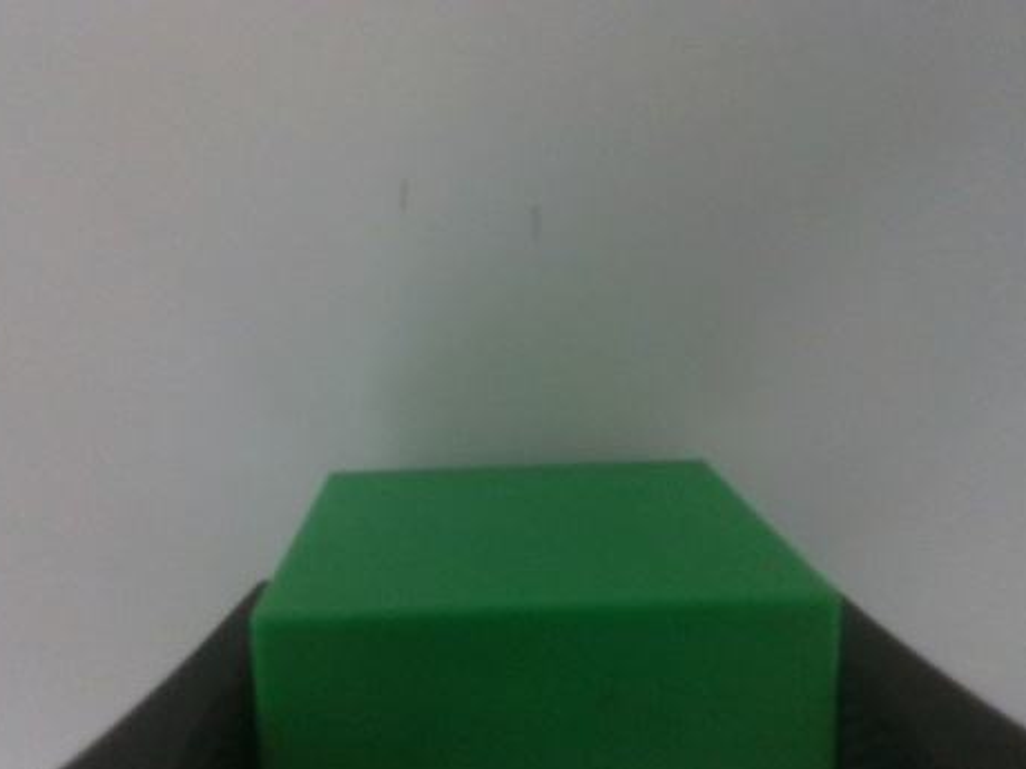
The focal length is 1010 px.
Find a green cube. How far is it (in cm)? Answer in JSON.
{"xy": [547, 631], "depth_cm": 9.3}
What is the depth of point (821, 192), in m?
0.14
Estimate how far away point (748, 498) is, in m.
0.15
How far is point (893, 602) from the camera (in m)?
0.16
